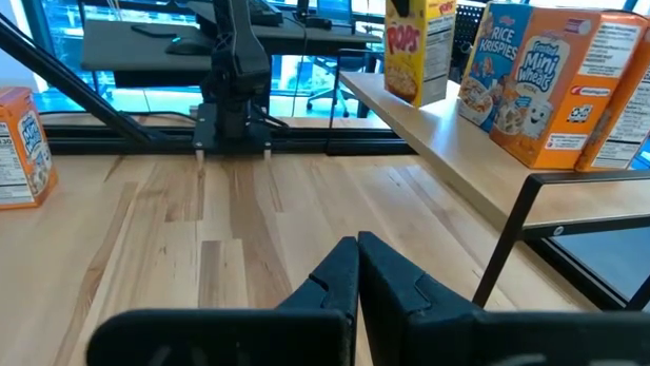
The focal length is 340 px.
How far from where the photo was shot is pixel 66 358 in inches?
10.03

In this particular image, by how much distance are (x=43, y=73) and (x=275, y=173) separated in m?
0.334

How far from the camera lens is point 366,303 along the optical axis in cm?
8.8

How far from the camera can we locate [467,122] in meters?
0.382

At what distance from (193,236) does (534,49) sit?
38.5cm

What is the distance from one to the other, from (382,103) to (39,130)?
412 mm

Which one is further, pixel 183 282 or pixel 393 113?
pixel 393 113

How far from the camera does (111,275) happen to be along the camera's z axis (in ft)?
1.072

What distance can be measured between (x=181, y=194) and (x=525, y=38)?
1.398 feet

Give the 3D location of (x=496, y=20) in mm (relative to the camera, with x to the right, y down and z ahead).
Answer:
(173, -164, 341)

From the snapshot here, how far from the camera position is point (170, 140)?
54.7 centimetres

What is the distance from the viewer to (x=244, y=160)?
0.562 metres

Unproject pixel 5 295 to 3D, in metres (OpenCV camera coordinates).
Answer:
(-0.277, 0.098, 0.295)

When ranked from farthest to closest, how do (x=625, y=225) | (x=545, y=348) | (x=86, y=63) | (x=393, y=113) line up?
(x=86, y=63), (x=393, y=113), (x=625, y=225), (x=545, y=348)

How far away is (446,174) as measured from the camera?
0.281m

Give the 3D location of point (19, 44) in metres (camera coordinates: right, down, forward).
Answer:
(-0.386, -0.174, 0.430)

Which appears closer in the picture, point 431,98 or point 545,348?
point 545,348

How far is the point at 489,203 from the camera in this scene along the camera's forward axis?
235mm

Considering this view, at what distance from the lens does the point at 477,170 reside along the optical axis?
27.6cm

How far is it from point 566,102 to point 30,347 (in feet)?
1.509

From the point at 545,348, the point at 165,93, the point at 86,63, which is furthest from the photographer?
the point at 165,93

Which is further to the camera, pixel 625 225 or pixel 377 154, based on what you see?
pixel 377 154

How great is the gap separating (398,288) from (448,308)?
0.035 feet
